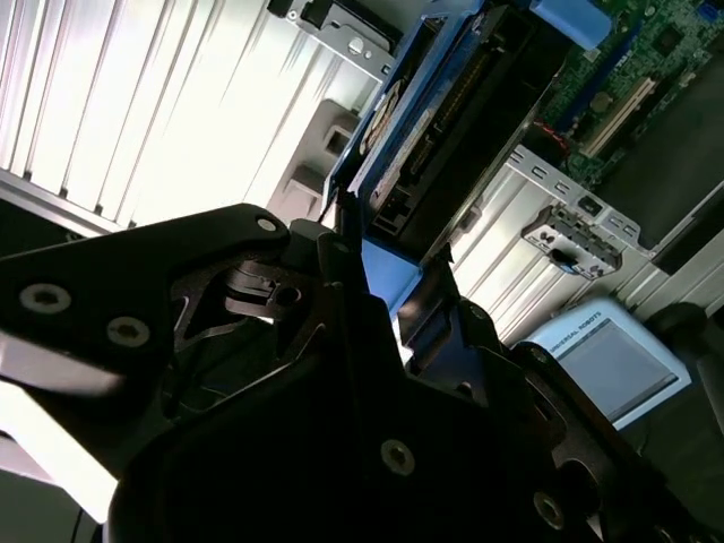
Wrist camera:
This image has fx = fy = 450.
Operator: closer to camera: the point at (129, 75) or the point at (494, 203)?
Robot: The point at (129, 75).
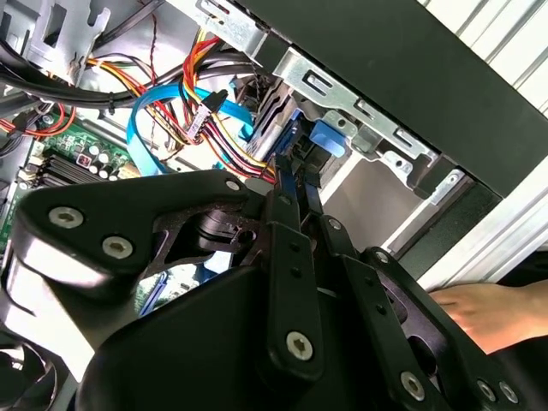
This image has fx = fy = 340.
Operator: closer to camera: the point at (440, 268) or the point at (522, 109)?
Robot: The point at (522, 109).
